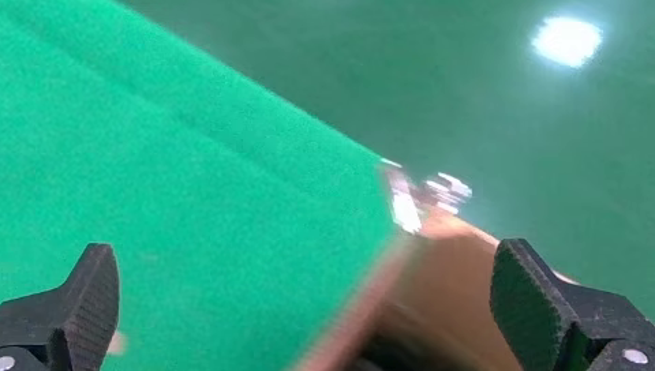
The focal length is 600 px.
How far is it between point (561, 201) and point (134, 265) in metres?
0.370

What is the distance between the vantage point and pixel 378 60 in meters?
0.581

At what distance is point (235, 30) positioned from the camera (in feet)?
1.938

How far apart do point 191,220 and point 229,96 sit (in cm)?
12.7

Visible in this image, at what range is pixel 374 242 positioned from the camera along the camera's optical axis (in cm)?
50.8

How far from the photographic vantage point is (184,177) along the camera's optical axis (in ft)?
1.727

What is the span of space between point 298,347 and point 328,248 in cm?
8.6

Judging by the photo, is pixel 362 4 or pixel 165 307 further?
pixel 362 4

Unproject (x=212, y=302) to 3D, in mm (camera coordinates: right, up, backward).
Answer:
(-96, -97, -484)

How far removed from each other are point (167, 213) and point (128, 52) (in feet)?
0.577

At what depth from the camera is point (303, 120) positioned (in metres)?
0.552

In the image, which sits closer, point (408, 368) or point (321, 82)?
point (408, 368)

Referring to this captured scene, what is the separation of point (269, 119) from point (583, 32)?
1.025ft

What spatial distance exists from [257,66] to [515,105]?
0.792ft

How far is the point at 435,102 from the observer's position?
1.855 feet

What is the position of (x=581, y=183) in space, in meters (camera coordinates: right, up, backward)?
(0.218, 0.001, -0.538)

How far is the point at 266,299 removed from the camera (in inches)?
19.13

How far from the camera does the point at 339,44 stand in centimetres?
58.8

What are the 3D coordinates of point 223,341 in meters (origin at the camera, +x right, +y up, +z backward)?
(-0.085, -0.127, -0.471)

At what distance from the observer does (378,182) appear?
1.740ft

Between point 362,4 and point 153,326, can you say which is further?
point 362,4
